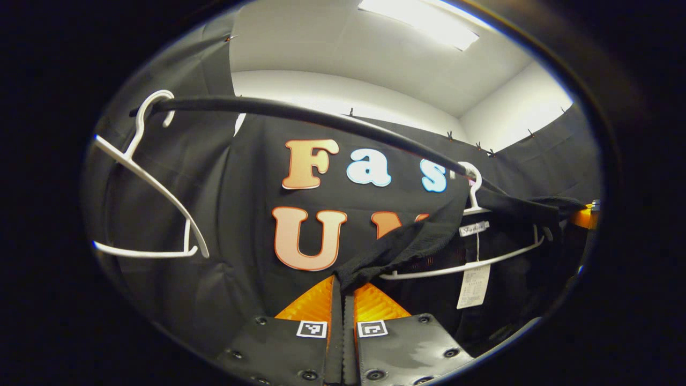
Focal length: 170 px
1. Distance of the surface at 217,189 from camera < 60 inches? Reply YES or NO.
YES
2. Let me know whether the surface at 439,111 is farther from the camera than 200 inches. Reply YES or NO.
NO
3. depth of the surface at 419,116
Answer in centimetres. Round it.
161 centimetres
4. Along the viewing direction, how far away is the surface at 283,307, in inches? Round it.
24 inches
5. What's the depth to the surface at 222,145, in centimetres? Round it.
73 centimetres
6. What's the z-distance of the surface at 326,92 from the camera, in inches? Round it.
56 inches
